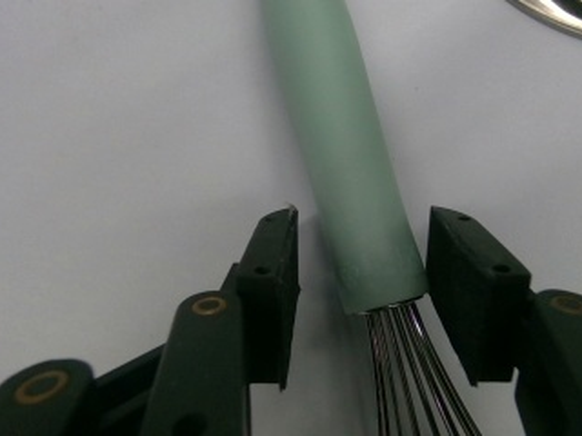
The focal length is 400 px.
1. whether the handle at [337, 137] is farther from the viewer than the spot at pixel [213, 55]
no
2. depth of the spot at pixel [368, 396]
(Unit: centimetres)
around 11 cm
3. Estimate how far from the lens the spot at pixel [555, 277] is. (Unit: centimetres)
around 11 cm
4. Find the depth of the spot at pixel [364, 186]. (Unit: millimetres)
around 87 mm
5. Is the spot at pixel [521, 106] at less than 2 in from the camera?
no
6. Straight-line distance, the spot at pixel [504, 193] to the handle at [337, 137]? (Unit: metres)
around 0.06 m
